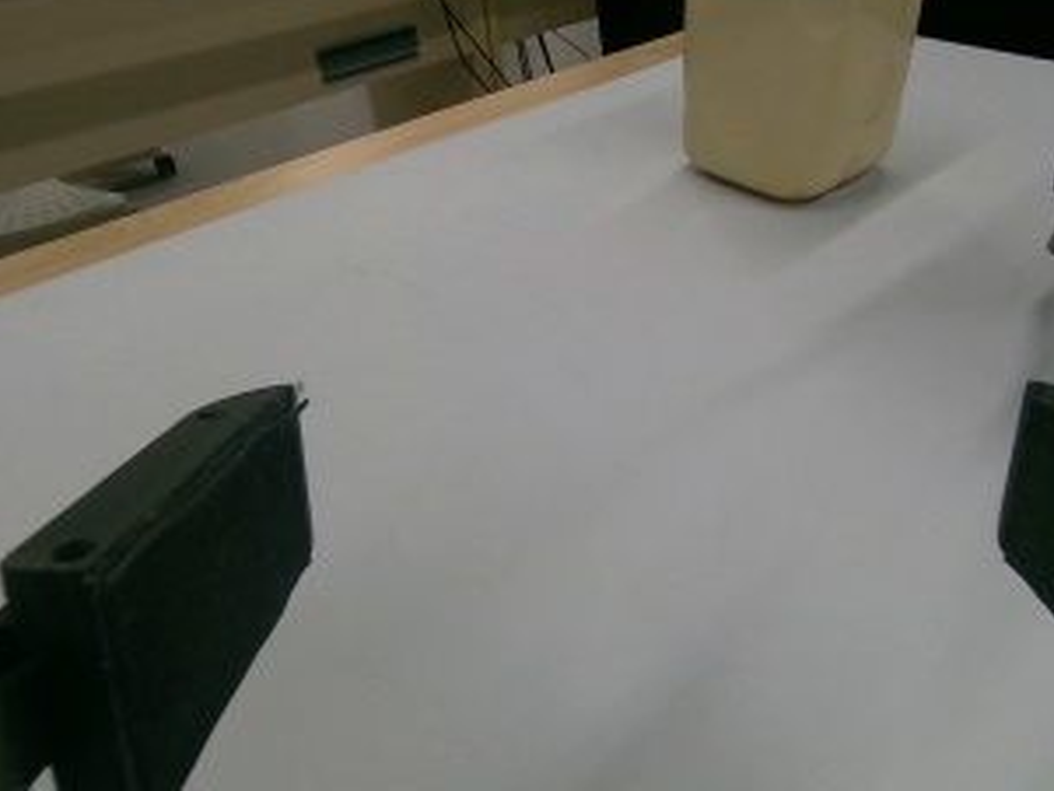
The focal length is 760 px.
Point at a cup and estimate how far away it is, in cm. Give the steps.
Pixel: (800, 64)
Endpoints: (684, 77), (905, 77)
Size in pixels = 905 − 684 = 221 px
Real size ≈ 9.7 cm
Depth = focal length × real size ÷ size in pixels = 760 × 9.7 ÷ 221 = 33.4 cm
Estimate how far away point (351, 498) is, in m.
0.222
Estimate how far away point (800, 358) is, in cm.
26.0
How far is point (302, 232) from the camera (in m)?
0.356
